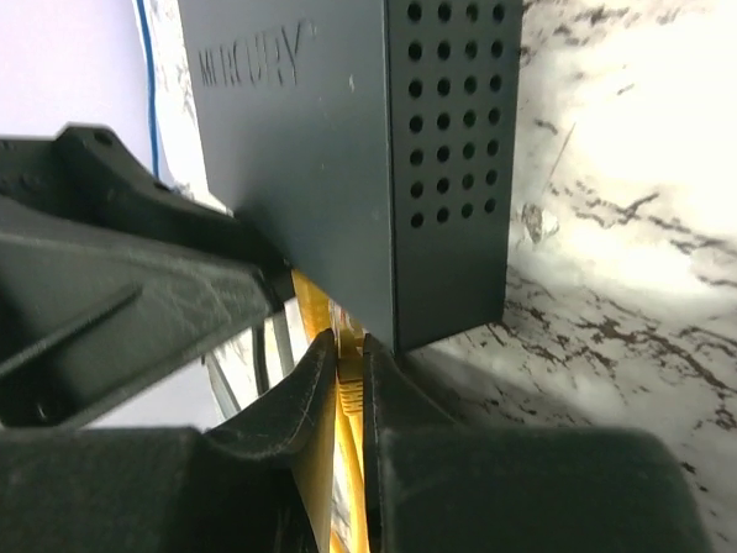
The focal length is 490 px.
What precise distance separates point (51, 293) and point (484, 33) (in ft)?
0.411

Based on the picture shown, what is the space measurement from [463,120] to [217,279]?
0.237 feet

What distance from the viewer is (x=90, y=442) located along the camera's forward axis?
1.33 inches

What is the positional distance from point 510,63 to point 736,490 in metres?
0.068

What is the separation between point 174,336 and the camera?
0.126m

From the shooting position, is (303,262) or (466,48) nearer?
(466,48)

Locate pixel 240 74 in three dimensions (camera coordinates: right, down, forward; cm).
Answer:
(-3.4, -5.4, 12.9)

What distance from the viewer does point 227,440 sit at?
0.072 m

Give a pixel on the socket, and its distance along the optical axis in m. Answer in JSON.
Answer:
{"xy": [456, 267], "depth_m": 0.084}

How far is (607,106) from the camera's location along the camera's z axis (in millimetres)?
66

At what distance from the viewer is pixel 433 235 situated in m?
0.079

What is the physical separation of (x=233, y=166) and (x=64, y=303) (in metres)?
0.064

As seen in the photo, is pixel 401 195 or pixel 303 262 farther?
pixel 303 262

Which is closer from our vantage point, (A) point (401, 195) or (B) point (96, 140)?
(A) point (401, 195)

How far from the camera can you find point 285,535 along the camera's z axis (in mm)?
65

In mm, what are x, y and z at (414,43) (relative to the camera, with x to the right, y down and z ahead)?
(6, -32, 67)

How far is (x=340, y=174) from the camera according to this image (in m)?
0.087

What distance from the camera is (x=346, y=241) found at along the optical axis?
0.302 feet
